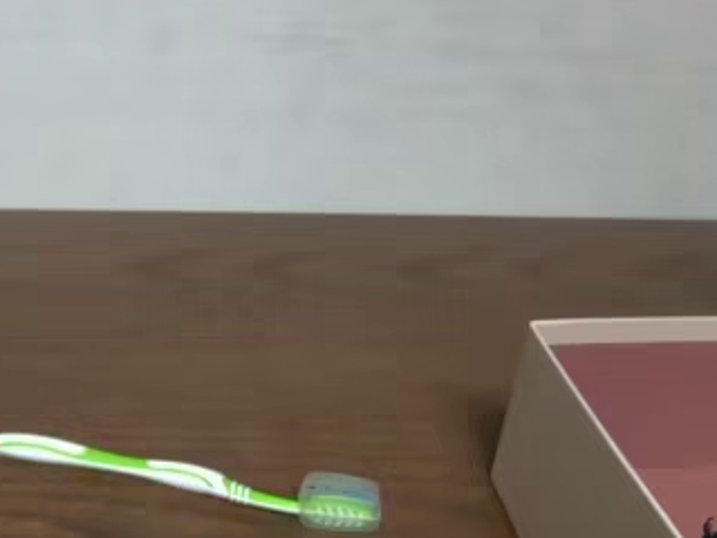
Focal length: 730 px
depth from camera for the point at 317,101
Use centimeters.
58.4 centimeters.
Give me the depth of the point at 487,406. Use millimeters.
Depth: 410 millimeters.
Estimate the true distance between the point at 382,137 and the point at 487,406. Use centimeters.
approx 27.6 centimeters
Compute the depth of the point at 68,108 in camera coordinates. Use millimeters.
The camera is 555 millimeters from the point at 68,108.
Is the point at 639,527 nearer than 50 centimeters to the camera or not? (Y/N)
Y
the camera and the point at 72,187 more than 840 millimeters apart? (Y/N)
N
